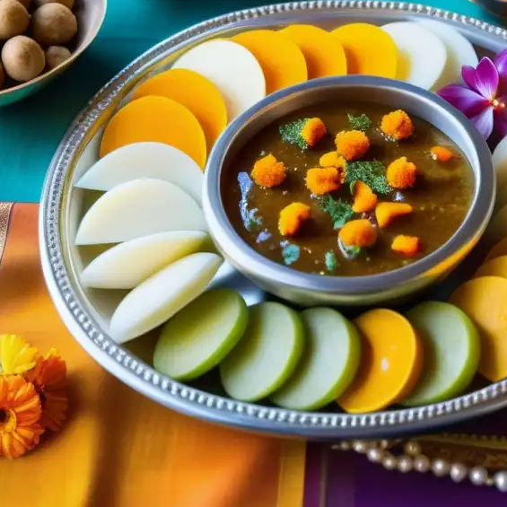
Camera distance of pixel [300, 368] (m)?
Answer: about 0.658m
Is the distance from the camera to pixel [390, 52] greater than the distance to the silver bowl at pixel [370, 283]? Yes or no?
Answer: yes
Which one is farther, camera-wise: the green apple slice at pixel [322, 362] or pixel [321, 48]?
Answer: pixel [321, 48]
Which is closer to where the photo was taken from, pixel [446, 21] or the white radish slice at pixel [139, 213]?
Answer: the white radish slice at pixel [139, 213]
